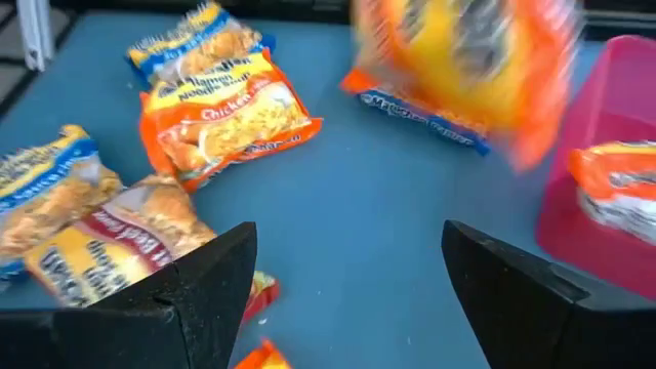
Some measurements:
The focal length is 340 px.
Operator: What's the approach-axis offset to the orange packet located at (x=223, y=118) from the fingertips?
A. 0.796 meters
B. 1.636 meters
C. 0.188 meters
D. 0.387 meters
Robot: C. 0.188 meters
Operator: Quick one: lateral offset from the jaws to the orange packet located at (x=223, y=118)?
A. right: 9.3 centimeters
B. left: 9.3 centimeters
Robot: B. left: 9.3 centimeters
